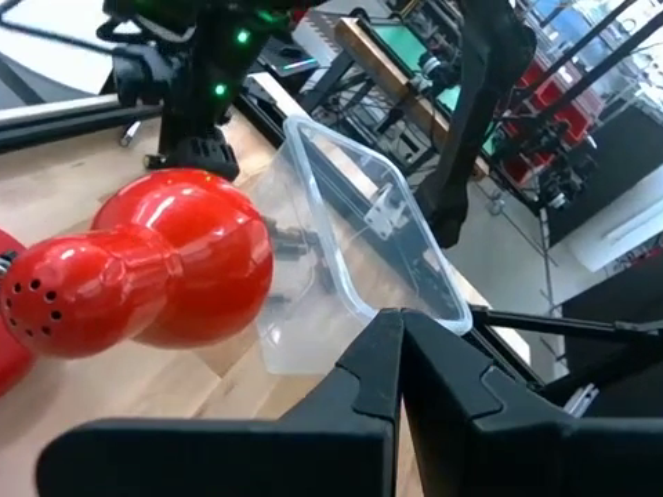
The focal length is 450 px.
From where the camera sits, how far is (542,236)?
16.531ft

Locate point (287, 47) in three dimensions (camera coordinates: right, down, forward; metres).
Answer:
(-0.187, -0.877, 1.974)

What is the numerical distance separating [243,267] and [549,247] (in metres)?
5.383

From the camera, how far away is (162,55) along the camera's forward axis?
16.98 inches

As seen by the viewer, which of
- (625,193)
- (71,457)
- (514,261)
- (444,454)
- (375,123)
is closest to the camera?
(71,457)

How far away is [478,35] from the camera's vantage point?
0.454 metres

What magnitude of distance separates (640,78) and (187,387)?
5.526 metres

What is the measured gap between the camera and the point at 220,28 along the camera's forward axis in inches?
15.46

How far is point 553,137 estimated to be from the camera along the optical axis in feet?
7.746

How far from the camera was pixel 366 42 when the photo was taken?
163.4cm

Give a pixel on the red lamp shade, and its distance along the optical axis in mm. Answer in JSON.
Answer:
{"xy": [181, 269], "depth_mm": 244}

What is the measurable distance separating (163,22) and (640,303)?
354.2cm

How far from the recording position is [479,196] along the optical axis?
458.1 centimetres

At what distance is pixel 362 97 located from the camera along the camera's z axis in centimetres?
282.2

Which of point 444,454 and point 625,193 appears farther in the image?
point 625,193

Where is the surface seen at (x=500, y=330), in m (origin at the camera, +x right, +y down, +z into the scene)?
(0.324, 0.157, 0.834)

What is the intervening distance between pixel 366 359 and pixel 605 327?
72.0 centimetres

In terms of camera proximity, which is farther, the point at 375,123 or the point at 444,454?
the point at 375,123
